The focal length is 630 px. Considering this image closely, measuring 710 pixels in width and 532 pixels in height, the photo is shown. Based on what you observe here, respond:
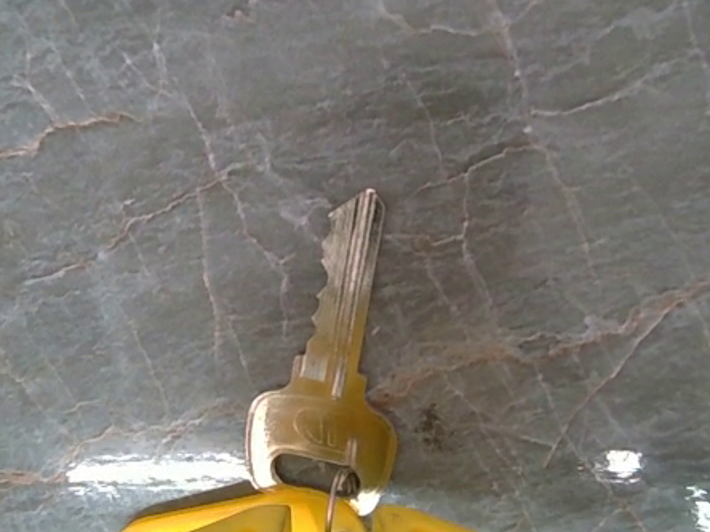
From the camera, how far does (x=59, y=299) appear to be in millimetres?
103

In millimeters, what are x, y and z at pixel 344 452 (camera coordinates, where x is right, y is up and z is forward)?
(-2, -30, 99)

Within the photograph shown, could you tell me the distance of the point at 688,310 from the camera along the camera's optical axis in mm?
92

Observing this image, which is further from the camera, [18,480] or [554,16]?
[18,480]

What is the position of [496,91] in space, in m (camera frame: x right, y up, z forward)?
(0.020, 0.024, 0.089)

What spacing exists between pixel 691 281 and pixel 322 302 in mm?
54

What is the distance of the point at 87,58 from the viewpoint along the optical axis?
9.4 centimetres

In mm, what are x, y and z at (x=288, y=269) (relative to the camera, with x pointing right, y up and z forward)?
(-10, -1, 97)

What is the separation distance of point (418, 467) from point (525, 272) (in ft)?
0.12

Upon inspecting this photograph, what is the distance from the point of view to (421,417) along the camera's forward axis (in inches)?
3.93

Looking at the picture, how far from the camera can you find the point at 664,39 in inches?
3.39

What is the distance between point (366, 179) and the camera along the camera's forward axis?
9.4 cm

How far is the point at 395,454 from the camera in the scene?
0.333 feet

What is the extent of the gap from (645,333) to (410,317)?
0.04 meters

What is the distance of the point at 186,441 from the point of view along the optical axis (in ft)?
0.34

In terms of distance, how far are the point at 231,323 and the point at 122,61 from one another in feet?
0.14

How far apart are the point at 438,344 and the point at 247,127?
0.04 meters

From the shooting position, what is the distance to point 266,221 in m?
0.10
